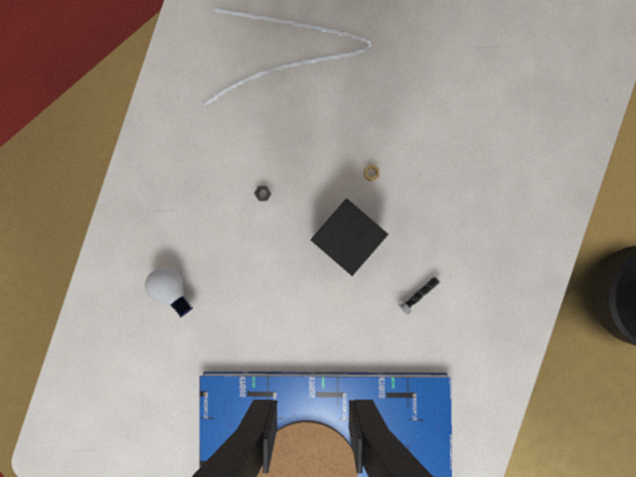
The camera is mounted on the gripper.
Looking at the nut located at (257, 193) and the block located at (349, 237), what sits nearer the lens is the block.
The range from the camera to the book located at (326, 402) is 11.9 in.
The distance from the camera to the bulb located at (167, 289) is 11.4 in.
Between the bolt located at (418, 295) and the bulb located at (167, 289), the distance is 8.5 in.
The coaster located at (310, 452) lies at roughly 11.7 in from the camera.
